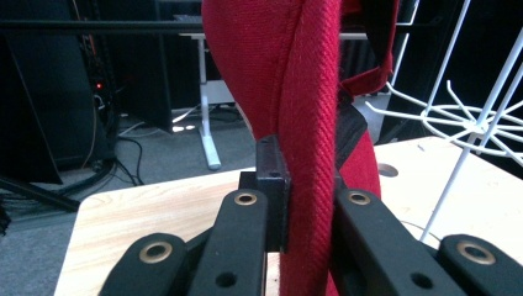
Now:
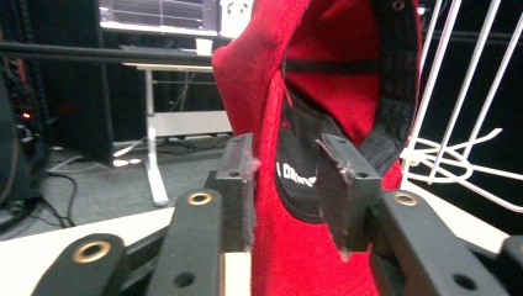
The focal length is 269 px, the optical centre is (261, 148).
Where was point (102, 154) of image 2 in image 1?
[162, 121]
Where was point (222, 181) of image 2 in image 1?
on the gripper
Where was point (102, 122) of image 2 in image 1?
[161, 91]
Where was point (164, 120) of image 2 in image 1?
[216, 88]
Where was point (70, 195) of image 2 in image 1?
[138, 157]
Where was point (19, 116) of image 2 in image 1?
[94, 87]
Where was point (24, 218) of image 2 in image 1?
[104, 176]
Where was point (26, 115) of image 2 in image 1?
[99, 85]
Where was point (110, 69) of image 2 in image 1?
[167, 40]
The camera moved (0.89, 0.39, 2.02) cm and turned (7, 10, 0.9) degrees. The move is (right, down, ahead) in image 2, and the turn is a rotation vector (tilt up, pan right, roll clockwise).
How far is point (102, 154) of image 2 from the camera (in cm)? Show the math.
Match in image 1: (162, 121)
Lens distortion: small
Corrected for the turn = (162, 121) rotated by (-7, -10, -0.9) degrees = (105, 155)
Shift in x = 105 - 102 = 3 px, too small to triangulate
Depth by eye ≈ 142.7 cm
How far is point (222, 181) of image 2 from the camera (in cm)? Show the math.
Match in image 1: it moves with the camera, so can't triangulate
Depth by eye ≈ 7.7 cm
